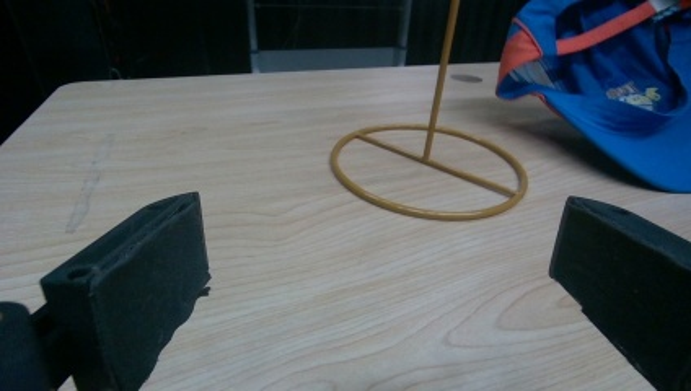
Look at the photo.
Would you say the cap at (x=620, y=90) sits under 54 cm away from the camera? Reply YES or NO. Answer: YES
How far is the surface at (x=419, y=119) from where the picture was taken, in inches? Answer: About 15.3 in from the camera.
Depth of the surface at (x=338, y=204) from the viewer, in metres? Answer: 0.243 m.
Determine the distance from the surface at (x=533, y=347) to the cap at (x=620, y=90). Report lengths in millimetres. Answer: 286 mm or so.
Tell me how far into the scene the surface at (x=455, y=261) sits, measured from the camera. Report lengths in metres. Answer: I'd say 0.200 m.
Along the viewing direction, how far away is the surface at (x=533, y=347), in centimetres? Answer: Its depth is about 15.5 cm.
